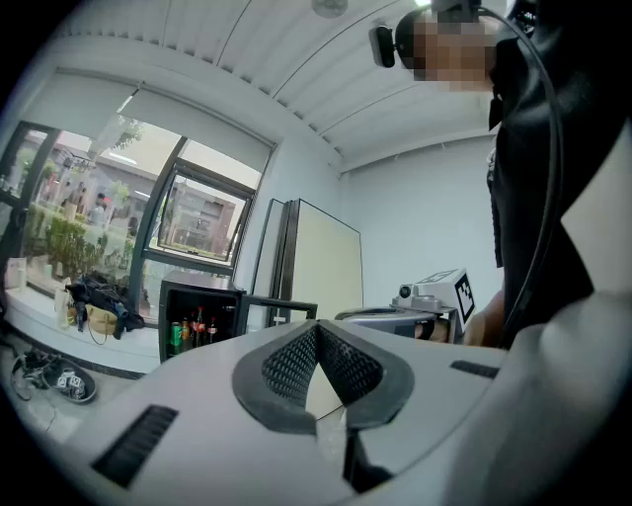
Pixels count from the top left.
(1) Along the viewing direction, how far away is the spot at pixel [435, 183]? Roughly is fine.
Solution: 117 cm
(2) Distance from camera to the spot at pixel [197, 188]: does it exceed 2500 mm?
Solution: no
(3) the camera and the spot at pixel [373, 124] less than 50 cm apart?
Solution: no
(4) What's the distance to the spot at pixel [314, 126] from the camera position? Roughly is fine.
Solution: 150 cm
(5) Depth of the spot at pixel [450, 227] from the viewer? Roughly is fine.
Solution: 103 cm
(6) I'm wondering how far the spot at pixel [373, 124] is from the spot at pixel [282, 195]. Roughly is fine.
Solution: 131 cm
